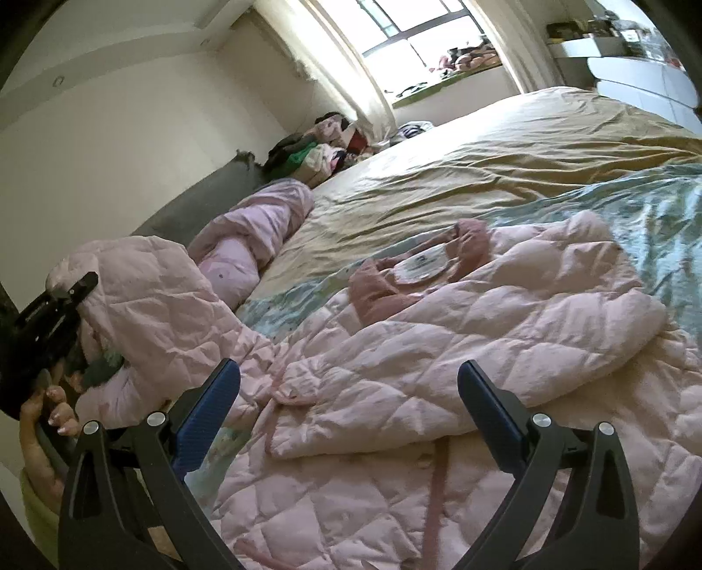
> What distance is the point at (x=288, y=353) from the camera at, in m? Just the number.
0.441
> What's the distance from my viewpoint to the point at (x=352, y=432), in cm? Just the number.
22.9
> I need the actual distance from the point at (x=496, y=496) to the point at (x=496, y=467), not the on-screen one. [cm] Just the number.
2.5
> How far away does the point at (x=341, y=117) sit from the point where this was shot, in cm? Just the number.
212.5
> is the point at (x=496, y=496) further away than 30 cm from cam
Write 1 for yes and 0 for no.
0
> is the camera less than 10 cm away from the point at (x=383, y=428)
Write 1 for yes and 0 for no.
0
